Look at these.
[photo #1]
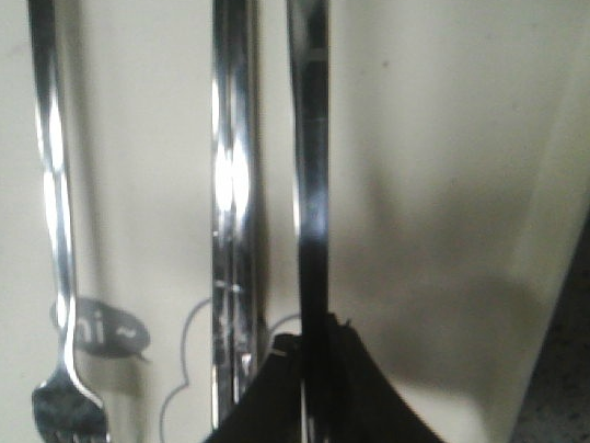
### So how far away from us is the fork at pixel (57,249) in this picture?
approximately 154 millimetres

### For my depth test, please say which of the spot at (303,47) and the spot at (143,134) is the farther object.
the spot at (143,134)

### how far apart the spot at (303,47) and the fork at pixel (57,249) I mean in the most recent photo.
approximately 95 millimetres

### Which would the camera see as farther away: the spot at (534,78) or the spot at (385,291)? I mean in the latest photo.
the spot at (385,291)

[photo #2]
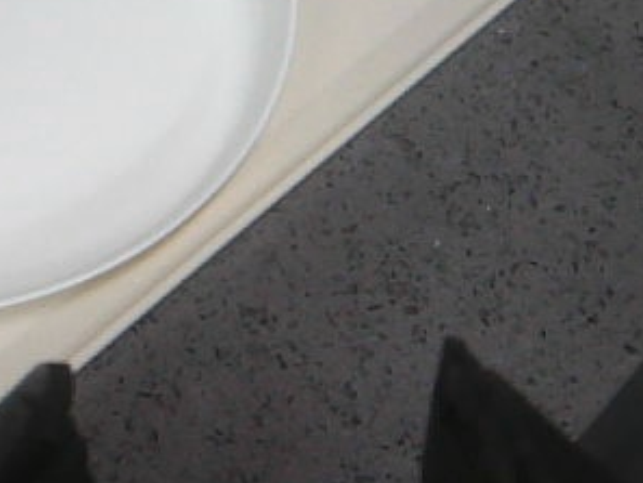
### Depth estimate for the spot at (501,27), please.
approximately 310 millimetres

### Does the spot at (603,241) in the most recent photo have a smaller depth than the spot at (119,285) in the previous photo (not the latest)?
no

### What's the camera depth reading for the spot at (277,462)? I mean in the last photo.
approximately 251 millimetres

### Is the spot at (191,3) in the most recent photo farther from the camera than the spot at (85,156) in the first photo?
yes

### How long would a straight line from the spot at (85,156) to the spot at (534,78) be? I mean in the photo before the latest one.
approximately 111 millimetres

